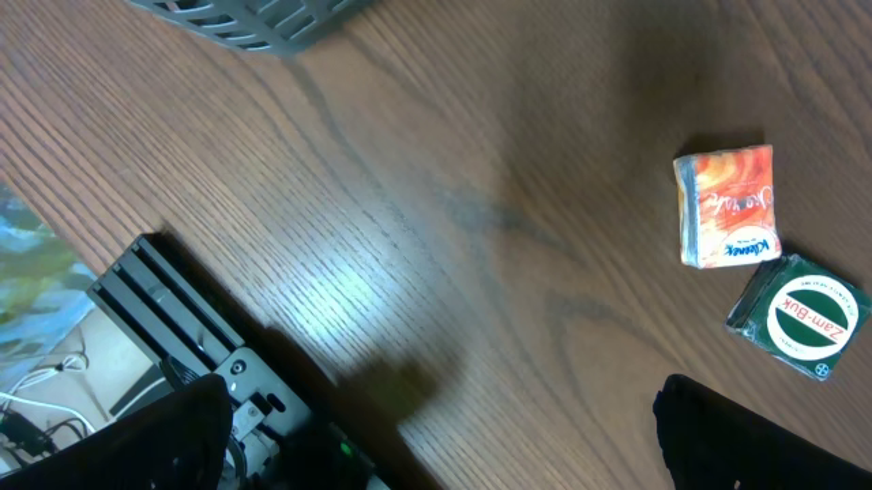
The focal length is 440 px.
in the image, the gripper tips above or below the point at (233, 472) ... above
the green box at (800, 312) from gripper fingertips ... 30.0 cm
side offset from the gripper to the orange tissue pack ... 17.7 cm to the right
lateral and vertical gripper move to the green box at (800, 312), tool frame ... 23.3 cm to the right and 9.0 cm down
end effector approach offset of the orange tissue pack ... 19.2 cm
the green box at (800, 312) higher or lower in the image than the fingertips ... higher
